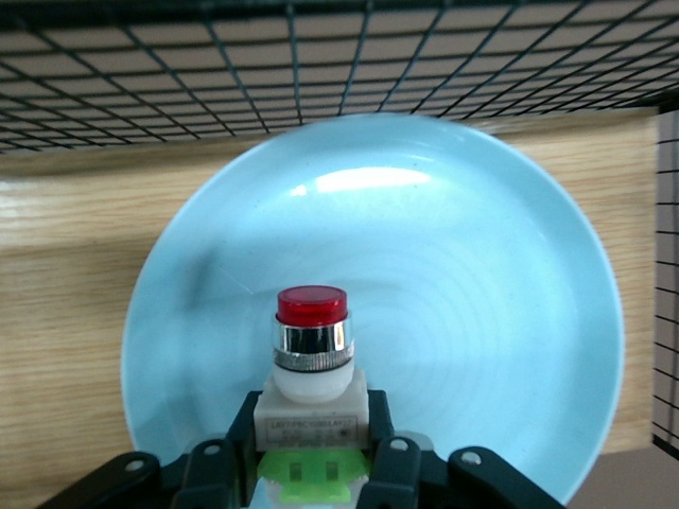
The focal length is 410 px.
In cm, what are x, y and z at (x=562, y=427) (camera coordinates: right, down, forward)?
(10.5, 8.0, 19.4)

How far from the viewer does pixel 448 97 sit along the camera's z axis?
0.168 m

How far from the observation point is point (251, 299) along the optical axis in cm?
18.3

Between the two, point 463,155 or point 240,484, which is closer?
point 240,484

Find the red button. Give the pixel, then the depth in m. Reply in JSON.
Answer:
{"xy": [312, 361], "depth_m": 0.136}

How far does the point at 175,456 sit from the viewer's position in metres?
0.173

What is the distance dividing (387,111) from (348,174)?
0.107 ft

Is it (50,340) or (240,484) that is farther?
(50,340)

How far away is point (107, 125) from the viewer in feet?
0.526

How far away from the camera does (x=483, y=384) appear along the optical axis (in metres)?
0.198

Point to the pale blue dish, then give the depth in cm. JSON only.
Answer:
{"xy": [476, 319], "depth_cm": 19.5}

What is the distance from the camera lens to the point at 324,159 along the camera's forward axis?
17.4cm

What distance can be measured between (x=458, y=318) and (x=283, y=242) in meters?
0.089

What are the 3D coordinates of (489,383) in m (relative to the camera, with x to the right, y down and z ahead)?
(0.071, 0.060, 0.199)

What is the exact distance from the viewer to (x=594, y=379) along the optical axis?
19.1 centimetres

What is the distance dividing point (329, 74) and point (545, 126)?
0.431 feet

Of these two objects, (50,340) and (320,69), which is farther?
(50,340)

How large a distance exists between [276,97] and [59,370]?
0.540 ft

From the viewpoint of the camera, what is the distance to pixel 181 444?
17.6cm
